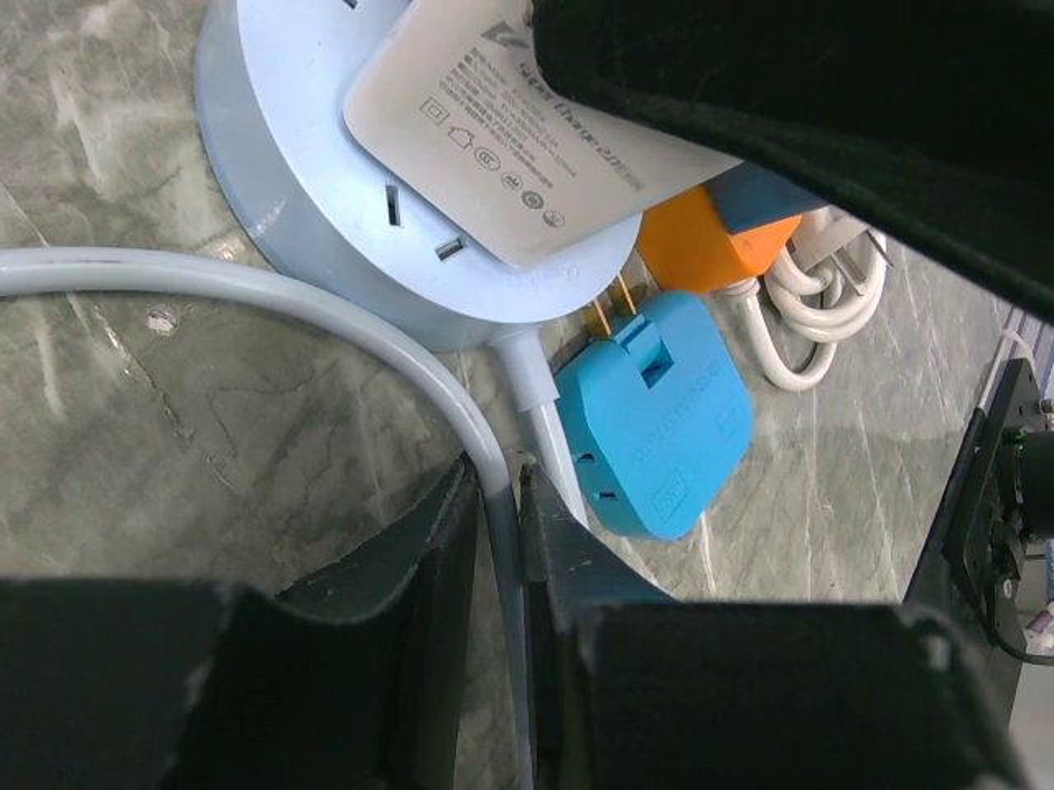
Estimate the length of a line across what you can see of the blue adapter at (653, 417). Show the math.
Real span ≈ 5.6 cm
Opposite edges: (613, 336), (700, 511)
Span in the image = √((700 − 613)² + (511 − 336)²) = 195 px
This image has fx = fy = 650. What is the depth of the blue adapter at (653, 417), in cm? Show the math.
Depth = focal length × real span ÷ span in the image = 650 × 5.6 ÷ 195 = 18.7 cm
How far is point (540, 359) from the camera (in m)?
0.155
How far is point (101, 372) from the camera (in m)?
0.111
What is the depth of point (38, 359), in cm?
10.5
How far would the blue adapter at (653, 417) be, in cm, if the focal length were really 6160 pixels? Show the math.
Depth = focal length × real span ÷ span in the image = 6160 × 5.6 ÷ 195 = 176.9 cm
